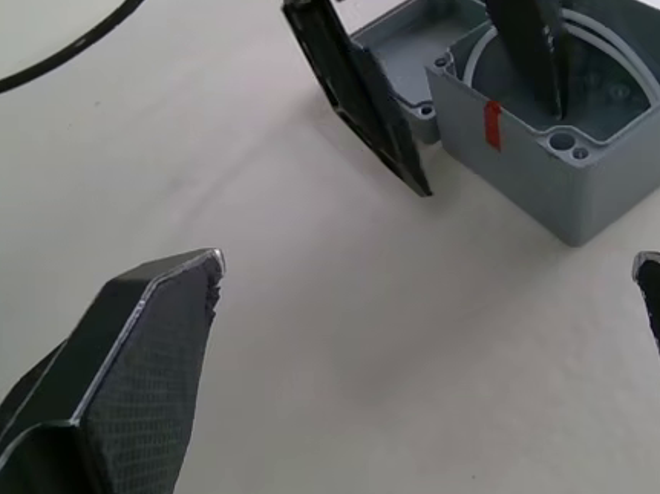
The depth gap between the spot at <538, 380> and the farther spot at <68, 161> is one hundred forty-one millimetres.
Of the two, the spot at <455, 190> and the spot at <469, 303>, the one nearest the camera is the spot at <469, 303>.
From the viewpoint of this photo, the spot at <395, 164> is two hundred nineteen millimetres away.
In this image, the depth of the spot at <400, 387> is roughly one hundred ninety-three millimetres.
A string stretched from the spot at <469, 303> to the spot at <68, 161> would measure two hundred thirty-one millimetres.
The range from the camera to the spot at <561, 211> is two hundred one millimetres.
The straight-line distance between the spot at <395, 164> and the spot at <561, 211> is sixty-one millimetres.
